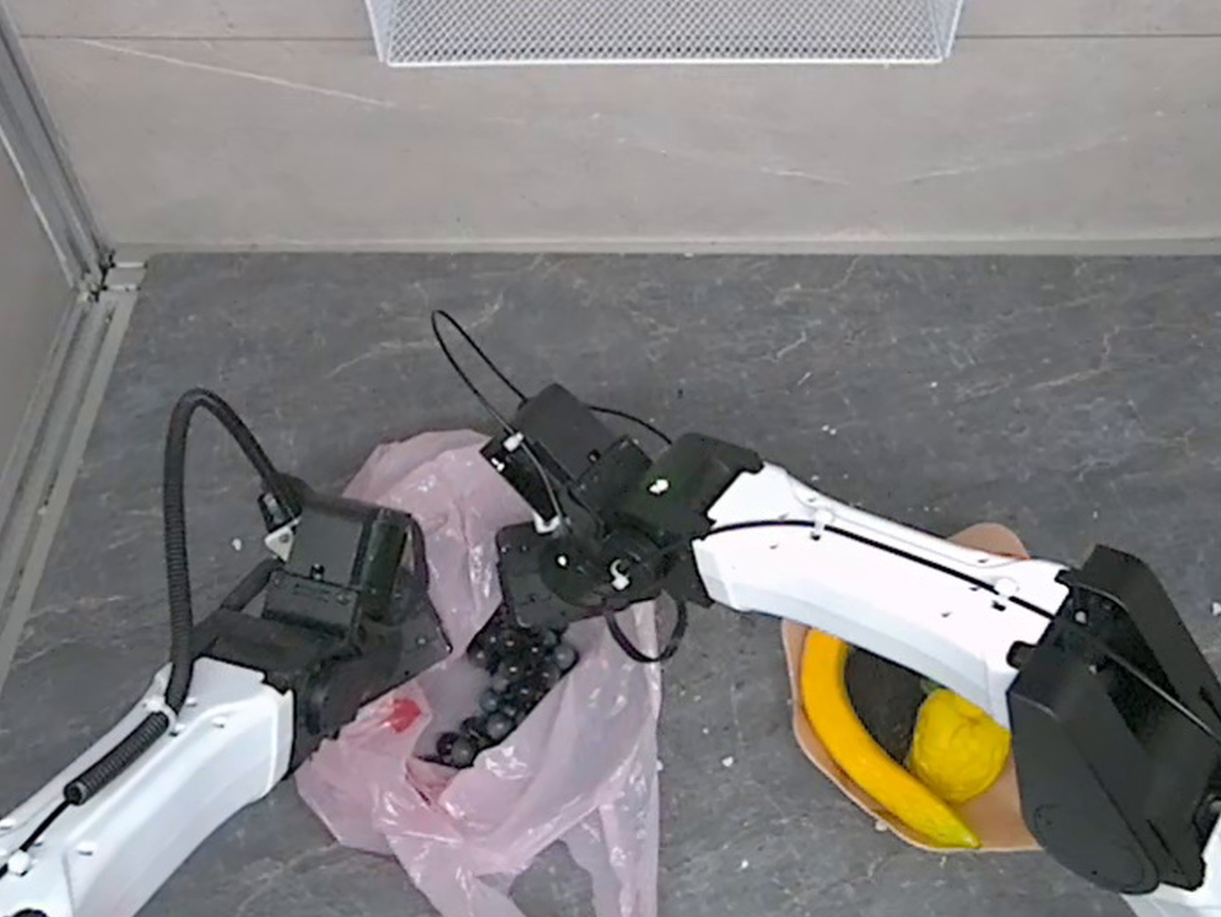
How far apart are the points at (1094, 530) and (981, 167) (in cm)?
35.9
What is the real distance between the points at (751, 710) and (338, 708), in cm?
38.0
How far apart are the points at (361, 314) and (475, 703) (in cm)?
41.1
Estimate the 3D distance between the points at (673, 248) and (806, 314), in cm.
14.5
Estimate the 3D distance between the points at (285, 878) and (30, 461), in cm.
48.3
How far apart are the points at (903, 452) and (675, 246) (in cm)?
30.4
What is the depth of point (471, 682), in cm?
93.8
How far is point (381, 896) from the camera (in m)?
0.857
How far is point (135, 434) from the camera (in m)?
1.102
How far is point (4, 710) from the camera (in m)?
0.944
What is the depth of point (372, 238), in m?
1.253
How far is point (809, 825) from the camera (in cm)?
88.5
